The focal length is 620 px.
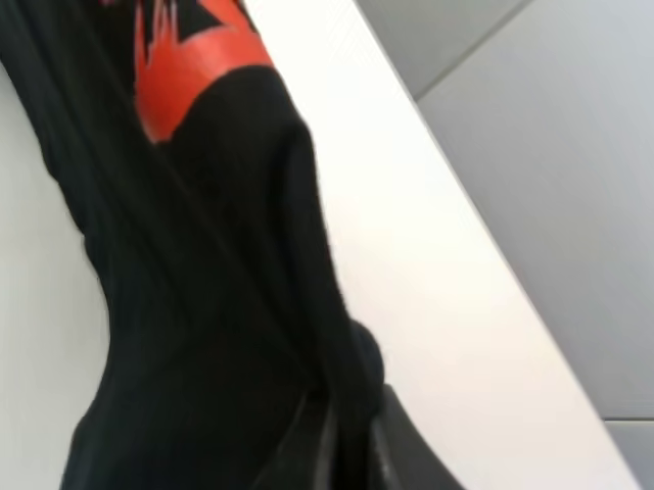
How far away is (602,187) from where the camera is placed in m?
0.529

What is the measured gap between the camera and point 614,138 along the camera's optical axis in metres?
0.503

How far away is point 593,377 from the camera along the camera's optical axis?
2.051 feet

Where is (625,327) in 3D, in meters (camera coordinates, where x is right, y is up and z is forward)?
(0.270, -0.074, 0.572)

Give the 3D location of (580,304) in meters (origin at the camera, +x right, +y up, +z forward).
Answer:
(0.240, -0.056, 0.598)

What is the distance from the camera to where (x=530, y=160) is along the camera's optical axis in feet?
1.861

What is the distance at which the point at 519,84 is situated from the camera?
544 mm

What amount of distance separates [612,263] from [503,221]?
0.111 metres

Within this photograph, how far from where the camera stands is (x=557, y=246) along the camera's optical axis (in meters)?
0.589

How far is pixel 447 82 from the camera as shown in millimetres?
597

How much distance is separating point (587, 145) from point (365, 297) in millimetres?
230

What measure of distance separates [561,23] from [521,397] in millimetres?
301

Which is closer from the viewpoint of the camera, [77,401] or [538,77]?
[77,401]

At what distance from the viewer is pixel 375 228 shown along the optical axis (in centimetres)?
48.5

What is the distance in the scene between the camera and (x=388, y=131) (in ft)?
1.671

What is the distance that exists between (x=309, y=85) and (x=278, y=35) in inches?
1.74

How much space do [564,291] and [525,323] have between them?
0.333 ft

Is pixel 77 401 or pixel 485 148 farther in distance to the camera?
pixel 485 148

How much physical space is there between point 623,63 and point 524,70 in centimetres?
8.3

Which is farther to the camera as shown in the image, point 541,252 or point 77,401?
point 541,252

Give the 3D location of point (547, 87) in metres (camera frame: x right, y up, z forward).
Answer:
(0.183, 0.134, 0.528)
